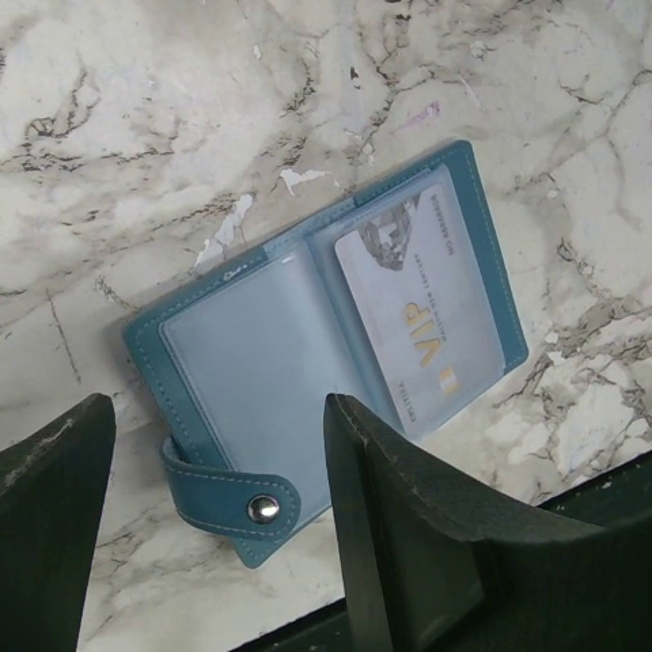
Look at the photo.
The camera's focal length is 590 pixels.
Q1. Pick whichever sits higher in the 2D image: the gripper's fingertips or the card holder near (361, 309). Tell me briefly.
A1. The card holder near (361, 309) is higher in the 2D image.

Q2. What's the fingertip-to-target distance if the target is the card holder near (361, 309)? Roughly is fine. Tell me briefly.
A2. The card holder near (361, 309) is located 3 in from the end effector's fingertips.

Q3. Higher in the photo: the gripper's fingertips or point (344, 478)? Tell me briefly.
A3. The gripper's fingertips are higher in the photo.

